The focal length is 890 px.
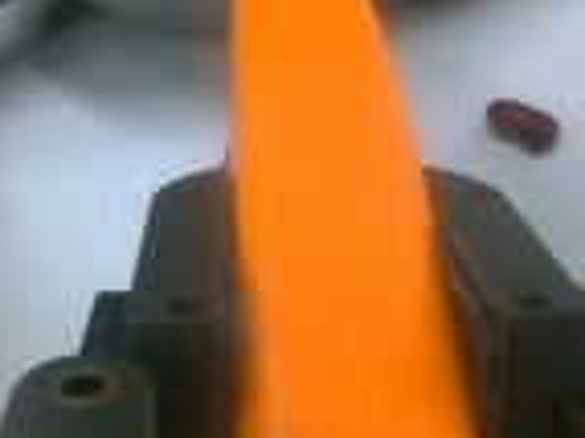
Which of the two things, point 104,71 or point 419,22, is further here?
point 104,71

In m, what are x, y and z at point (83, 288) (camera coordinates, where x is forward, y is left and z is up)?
(0.190, 0.045, -0.015)

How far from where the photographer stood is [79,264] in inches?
7.68

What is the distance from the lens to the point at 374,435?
76 millimetres

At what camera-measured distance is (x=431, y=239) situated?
0.091 meters

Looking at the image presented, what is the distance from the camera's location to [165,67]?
236 mm

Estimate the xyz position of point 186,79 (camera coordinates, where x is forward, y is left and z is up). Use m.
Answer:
(0.229, 0.028, 0.036)

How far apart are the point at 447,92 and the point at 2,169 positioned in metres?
0.115

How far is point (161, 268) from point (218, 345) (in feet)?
0.039

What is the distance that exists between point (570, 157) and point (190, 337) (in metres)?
0.118

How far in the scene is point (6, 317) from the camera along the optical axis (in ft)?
0.628

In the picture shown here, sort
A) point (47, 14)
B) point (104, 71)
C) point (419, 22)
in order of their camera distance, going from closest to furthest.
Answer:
point (419, 22)
point (104, 71)
point (47, 14)

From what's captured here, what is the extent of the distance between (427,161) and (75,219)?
0.269 ft

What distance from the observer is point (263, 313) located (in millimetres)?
84

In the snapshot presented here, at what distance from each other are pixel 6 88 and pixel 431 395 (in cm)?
20.6

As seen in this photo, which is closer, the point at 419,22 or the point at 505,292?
the point at 505,292

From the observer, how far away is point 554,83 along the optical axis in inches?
7.41

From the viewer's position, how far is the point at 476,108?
0.190 metres

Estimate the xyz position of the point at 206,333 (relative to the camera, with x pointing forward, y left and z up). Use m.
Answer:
(0.075, 0.007, -0.010)

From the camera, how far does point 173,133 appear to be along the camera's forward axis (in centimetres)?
21.6

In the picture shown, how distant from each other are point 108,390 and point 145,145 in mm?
151

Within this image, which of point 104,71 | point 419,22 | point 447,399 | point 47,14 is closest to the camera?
point 447,399
